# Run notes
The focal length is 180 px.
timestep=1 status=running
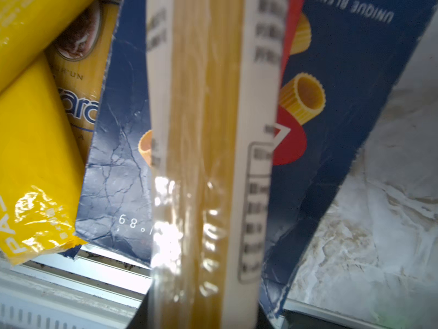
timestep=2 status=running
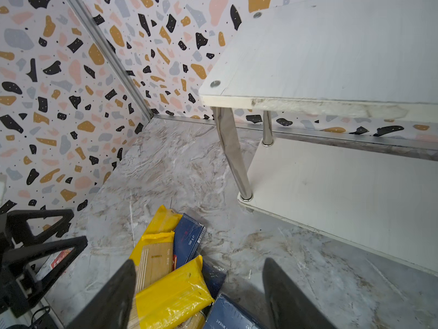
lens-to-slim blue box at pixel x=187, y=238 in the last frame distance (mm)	457
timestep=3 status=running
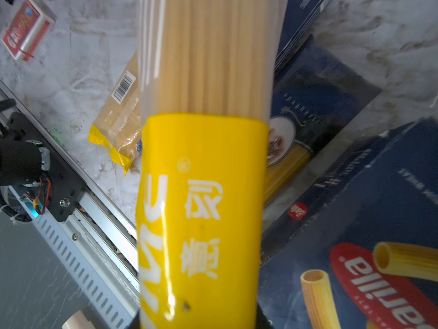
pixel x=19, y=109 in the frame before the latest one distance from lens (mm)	492
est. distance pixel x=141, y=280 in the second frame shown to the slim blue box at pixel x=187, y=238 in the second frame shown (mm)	136
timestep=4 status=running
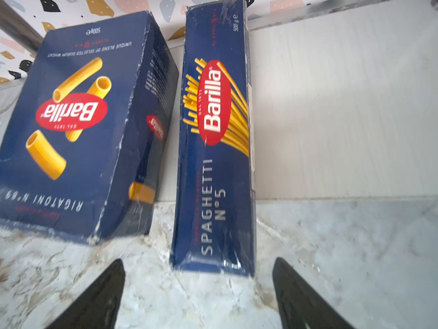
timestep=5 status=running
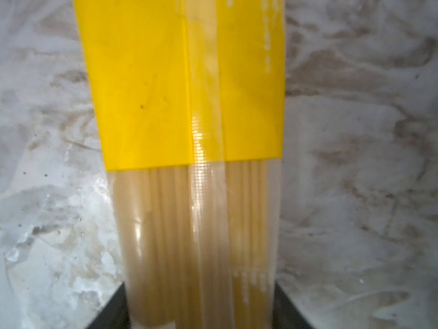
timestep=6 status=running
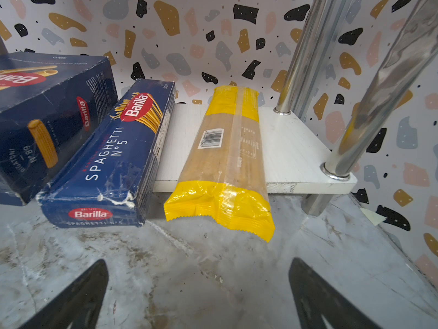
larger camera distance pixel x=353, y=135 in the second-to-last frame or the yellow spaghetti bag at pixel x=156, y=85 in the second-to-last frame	pixel x=353, y=135 in the second-to-last frame
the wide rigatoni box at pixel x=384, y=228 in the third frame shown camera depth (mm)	140
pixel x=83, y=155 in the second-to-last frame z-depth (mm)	87
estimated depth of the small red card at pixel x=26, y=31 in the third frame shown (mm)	273
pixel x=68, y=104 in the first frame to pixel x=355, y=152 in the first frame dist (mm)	198
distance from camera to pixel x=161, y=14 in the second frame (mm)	506
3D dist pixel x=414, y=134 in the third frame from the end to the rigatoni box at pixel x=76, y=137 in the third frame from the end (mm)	294
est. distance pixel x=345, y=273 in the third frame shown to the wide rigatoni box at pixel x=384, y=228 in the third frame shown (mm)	40
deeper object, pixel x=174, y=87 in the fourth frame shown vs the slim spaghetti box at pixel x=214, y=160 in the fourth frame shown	pixel x=174, y=87 in the fourth frame shown
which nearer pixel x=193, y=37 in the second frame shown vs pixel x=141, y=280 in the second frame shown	pixel x=141, y=280 in the second frame shown
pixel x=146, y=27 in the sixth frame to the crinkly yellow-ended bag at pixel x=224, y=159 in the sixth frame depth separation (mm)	184
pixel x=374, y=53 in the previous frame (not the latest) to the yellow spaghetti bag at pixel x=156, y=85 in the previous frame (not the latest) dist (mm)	101
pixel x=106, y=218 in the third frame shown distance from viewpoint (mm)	255
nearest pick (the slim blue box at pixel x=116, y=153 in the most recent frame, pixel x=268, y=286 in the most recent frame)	slim blue box at pixel x=116, y=153 in the most recent frame
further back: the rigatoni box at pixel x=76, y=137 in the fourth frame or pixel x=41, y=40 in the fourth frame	pixel x=41, y=40 in the fourth frame
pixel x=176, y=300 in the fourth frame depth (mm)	224
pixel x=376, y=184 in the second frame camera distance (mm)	395
